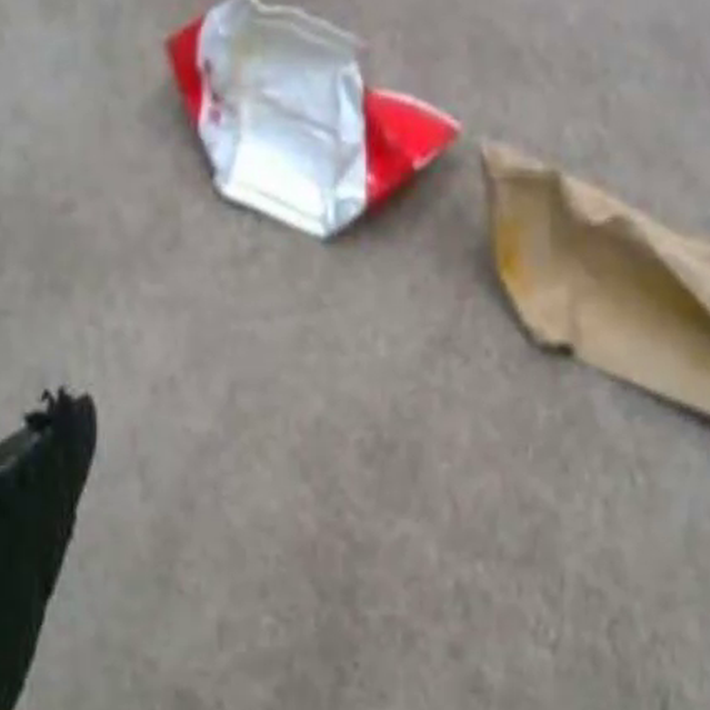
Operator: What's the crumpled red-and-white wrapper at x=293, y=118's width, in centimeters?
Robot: 12.8 centimeters
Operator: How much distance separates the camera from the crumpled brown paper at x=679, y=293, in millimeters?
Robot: 372 millimeters
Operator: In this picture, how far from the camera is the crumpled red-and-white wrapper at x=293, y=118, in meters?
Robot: 0.405 meters
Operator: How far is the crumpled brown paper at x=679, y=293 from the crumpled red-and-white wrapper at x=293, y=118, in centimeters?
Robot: 19.6 centimeters
